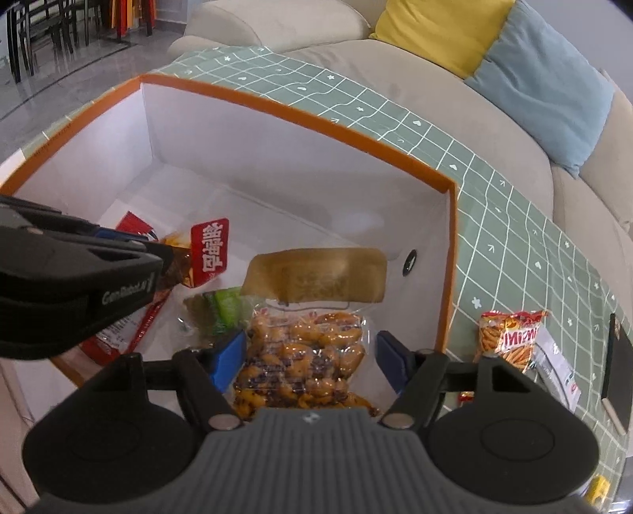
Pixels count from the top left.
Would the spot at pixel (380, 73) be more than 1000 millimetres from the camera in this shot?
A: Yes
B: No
B
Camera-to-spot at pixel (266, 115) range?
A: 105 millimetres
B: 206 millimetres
B
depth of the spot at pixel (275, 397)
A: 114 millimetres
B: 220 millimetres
A
